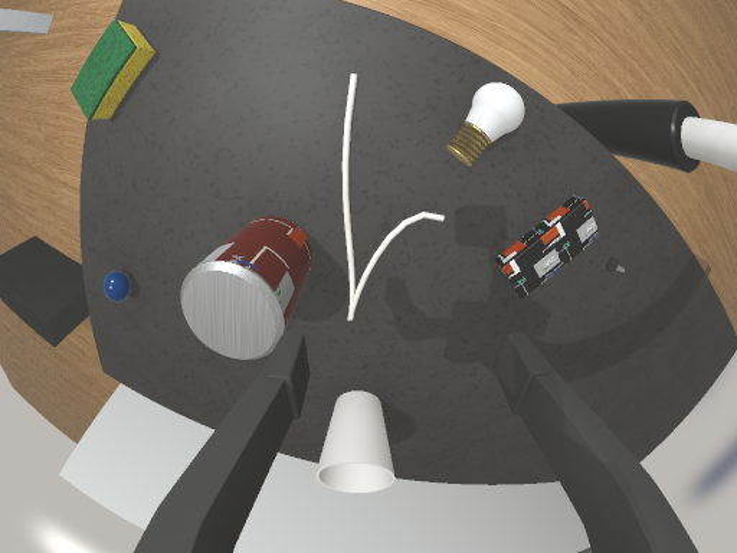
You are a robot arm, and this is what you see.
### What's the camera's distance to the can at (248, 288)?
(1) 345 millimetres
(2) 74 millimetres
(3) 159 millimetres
3

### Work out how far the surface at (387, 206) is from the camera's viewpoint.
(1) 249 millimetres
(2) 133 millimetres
1

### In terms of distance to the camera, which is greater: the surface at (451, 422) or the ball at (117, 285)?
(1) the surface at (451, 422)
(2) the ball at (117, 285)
1

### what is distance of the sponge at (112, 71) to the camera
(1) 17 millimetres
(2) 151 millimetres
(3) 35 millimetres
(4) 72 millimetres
2

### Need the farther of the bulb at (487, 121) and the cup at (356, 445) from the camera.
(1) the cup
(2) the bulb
1

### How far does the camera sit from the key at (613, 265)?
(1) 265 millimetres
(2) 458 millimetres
1

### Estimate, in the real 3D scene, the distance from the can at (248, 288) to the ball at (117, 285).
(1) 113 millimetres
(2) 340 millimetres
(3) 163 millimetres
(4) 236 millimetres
4

